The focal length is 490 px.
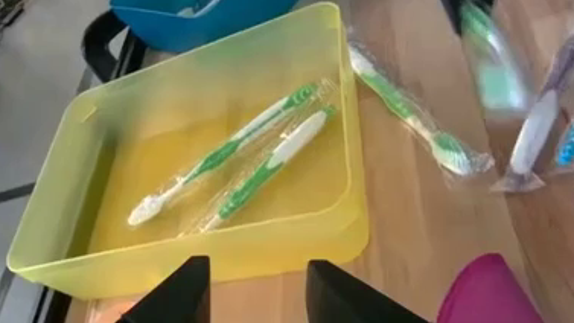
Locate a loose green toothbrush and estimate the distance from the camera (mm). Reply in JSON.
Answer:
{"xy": [416, 124], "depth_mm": 348}

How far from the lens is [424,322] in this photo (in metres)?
0.076

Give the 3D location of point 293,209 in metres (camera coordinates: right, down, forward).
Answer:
(0.003, 0.034, 0.347)

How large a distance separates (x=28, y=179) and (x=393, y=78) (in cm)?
216.4

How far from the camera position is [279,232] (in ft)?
0.891

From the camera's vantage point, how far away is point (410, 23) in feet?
1.390

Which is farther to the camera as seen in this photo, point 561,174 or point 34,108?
point 34,108

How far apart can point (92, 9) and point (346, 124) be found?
10.372ft

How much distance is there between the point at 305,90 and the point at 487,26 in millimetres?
151

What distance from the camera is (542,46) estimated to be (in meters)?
0.355

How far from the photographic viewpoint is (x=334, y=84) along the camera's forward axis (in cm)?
40.5

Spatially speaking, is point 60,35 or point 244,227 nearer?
point 244,227

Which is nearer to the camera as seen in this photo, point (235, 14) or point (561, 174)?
point (561, 174)

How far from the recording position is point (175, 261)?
0.305 metres

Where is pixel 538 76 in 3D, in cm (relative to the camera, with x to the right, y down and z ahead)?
(15.7, -5.3, 34.0)

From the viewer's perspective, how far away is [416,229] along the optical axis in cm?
30.1

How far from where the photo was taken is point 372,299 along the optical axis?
0.085 metres

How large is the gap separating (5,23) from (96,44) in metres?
3.622
